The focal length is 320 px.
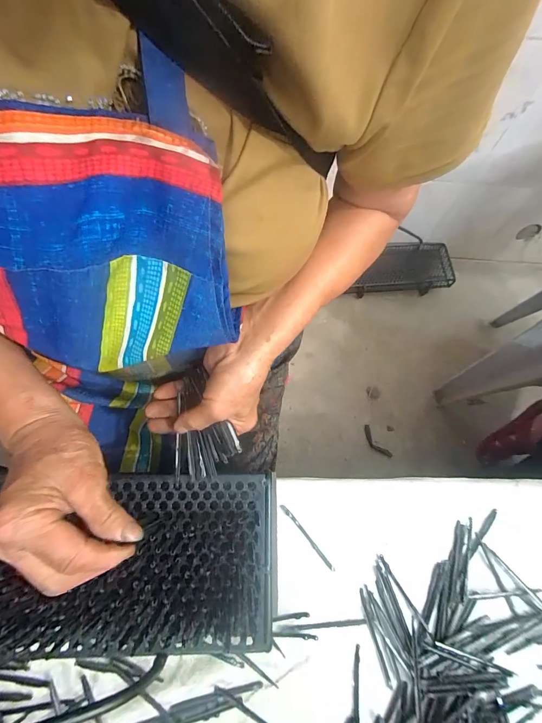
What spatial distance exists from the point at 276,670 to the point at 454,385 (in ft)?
2.448

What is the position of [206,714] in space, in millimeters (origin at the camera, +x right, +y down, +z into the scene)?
(-64, 348, 318)

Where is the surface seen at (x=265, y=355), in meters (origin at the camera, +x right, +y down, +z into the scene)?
(-0.005, -0.005, 0.282)

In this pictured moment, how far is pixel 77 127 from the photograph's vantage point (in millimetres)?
131

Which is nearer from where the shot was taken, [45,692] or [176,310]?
[176,310]

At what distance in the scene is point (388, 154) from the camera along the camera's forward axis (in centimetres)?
22.5

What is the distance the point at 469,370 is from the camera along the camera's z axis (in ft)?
2.704

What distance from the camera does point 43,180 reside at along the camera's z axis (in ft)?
0.436

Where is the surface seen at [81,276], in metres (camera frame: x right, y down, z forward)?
(-0.102, -0.046, 0.173)

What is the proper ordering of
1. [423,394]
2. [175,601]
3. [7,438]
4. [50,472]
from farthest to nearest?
1. [423,394]
2. [175,601]
3. [7,438]
4. [50,472]

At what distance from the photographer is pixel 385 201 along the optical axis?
11.55 inches

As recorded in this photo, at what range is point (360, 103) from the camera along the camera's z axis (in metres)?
0.168

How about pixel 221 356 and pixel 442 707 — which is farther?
pixel 442 707

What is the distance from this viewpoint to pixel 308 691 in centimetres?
32.8

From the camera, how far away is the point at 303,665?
33.4 cm

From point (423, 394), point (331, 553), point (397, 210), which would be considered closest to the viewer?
point (397, 210)

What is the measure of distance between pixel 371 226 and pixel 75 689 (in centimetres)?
54.2

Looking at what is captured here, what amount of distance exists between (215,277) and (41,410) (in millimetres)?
166

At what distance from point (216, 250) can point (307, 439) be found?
81.3 cm

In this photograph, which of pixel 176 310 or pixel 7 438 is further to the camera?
pixel 7 438

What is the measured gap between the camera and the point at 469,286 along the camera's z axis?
1.218 metres

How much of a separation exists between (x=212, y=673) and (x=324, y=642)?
0.383 ft

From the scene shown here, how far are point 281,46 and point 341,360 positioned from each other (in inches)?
36.36
